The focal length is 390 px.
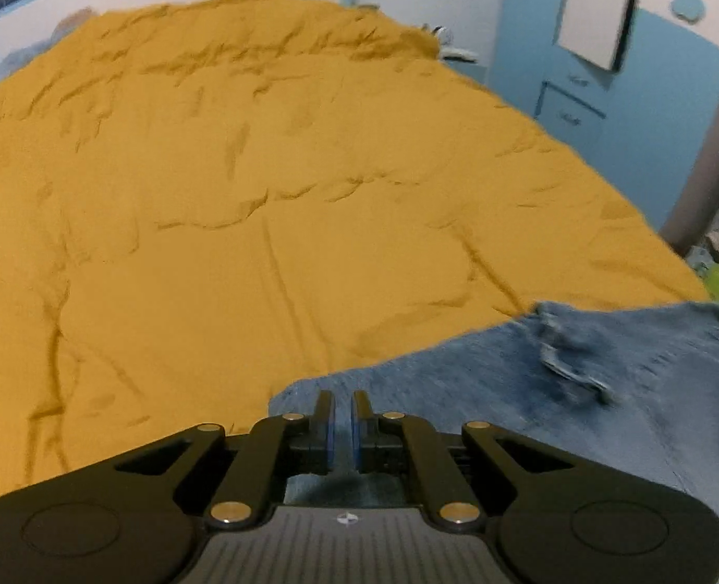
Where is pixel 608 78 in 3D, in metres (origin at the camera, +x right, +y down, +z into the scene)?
(0.954, -0.828, 1.101)

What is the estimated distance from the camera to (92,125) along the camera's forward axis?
0.54m

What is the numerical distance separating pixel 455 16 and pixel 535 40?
407mm

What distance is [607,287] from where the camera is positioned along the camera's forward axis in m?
0.29

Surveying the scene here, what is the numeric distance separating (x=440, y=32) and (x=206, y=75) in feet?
3.75

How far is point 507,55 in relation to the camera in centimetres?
160.6

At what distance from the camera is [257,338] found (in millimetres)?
247

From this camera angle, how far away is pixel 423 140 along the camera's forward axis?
18.87 inches

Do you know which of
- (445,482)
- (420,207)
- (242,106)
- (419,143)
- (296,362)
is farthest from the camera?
(242,106)

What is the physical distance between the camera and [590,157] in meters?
1.34

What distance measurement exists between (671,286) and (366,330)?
1.043 ft

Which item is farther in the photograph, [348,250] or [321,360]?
[348,250]

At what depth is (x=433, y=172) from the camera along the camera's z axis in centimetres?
41.7

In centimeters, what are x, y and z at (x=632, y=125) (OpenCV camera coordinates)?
(100.8, -62.3, 108.0)

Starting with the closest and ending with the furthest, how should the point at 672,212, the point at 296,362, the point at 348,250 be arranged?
the point at 296,362 < the point at 348,250 < the point at 672,212

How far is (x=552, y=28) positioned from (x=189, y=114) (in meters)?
1.60

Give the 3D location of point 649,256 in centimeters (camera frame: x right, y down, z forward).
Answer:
(32.0, -4.3, 34.1)

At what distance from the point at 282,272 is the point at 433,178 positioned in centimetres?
21.0

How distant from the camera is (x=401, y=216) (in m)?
0.35

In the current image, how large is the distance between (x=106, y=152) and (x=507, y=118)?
0.64 meters

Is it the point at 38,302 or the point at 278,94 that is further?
the point at 278,94

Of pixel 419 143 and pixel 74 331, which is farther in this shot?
pixel 419 143

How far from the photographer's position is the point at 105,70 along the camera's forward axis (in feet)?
2.40
